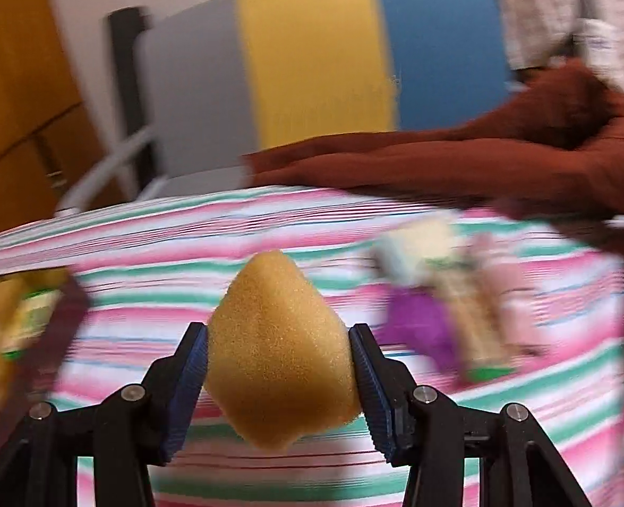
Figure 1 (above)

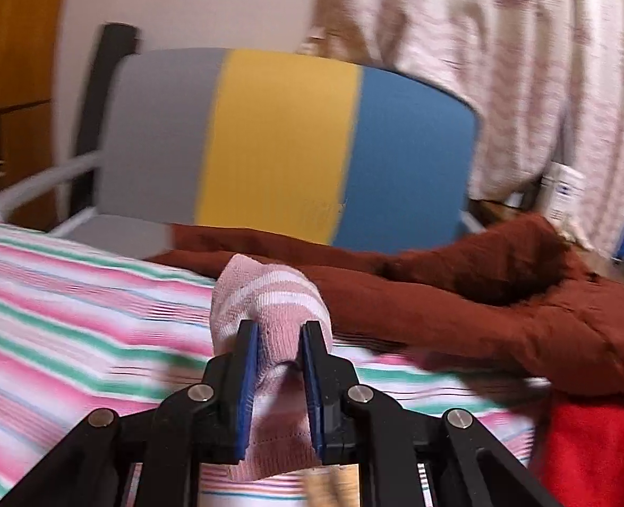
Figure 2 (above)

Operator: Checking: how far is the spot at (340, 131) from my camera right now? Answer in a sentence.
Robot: The estimated depth of the spot at (340, 131) from the camera is 80.9 centimetres.
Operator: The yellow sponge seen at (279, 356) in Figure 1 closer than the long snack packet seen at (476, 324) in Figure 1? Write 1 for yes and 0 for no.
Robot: 1
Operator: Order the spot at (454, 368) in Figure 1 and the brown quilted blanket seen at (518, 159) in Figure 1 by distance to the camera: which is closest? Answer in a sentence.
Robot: In the depth comparison of the spot at (454, 368) in Figure 1 and the brown quilted blanket seen at (518, 159) in Figure 1, the closer one is the spot at (454, 368) in Figure 1.
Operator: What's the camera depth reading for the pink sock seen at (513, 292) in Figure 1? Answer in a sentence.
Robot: The z-distance from the camera to the pink sock seen at (513, 292) in Figure 1 is 20.7 centimetres.
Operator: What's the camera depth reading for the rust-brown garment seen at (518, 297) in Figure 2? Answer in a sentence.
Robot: The depth of the rust-brown garment seen at (518, 297) in Figure 2 is 37.7 centimetres.
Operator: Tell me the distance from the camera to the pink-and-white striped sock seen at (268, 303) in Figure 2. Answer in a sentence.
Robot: In camera coordinates, the pink-and-white striped sock seen at (268, 303) in Figure 2 has a depth of 13.0 centimetres.
